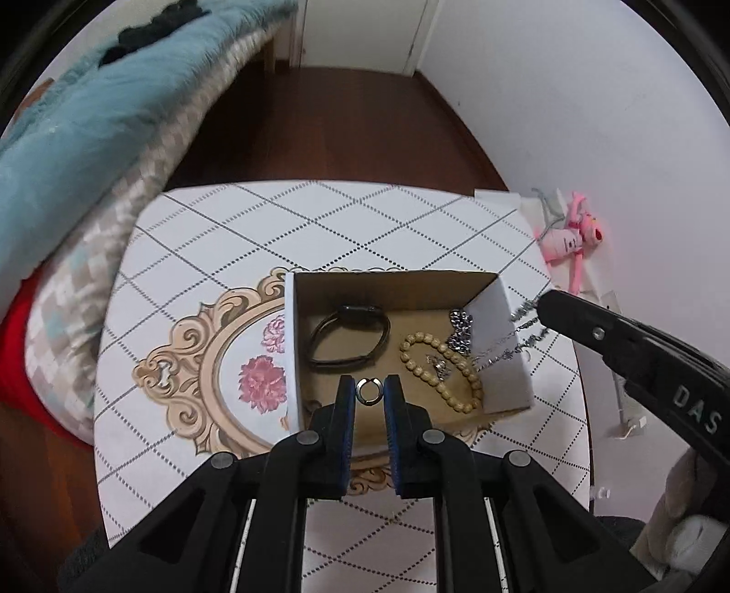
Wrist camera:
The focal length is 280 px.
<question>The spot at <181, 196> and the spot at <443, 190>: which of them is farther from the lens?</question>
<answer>The spot at <443, 190> is further away.</answer>
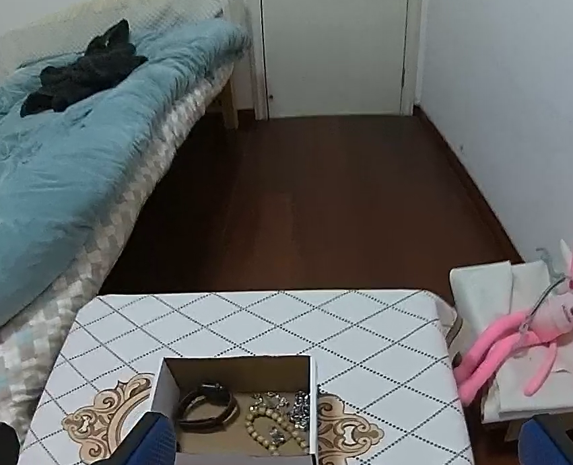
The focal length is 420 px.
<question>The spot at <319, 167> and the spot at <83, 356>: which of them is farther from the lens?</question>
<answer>The spot at <319, 167> is further away.</answer>
